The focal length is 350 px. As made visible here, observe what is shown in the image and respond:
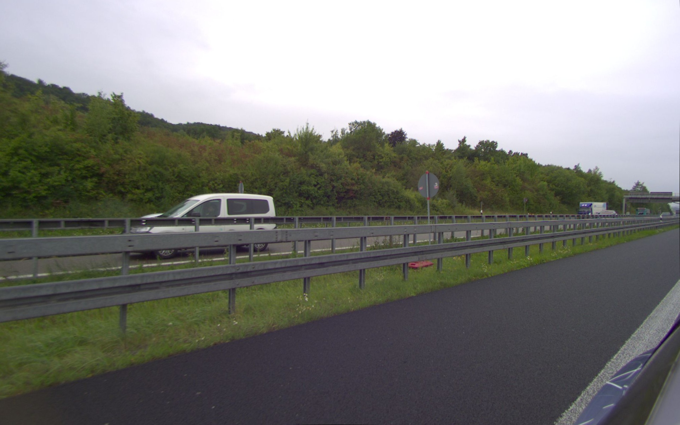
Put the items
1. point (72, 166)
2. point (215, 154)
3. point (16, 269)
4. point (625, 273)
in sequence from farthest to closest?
point (215, 154)
point (72, 166)
point (625, 273)
point (16, 269)

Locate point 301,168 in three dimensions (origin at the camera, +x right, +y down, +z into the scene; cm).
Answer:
(-255, -286, 2626)

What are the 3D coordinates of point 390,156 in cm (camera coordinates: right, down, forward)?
(1103, -1013, 7076)

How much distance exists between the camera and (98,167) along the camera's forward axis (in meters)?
18.2

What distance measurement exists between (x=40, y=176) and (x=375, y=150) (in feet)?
197

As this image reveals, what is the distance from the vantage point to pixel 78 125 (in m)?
20.8

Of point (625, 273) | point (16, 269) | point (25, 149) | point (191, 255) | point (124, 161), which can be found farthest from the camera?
point (124, 161)

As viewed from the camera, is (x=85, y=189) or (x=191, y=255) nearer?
(x=191, y=255)

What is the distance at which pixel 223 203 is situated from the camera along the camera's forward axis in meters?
11.9

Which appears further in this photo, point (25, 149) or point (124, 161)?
point (124, 161)

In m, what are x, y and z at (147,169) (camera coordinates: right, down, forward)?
(-10.51, -2.12, 19.69)

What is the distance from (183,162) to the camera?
21386 mm

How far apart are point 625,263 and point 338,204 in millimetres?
20830

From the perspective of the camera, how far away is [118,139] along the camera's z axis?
19.4 m

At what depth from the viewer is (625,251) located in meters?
12.9

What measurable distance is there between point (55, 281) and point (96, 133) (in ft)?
54.8

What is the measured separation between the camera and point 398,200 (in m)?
33.6

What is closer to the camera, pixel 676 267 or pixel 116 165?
pixel 676 267

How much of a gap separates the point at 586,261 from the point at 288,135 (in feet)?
90.7

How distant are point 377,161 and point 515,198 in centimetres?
3304

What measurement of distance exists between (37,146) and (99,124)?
3.89 meters

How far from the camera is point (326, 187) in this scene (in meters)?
27.3

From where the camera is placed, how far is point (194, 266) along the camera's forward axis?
749cm
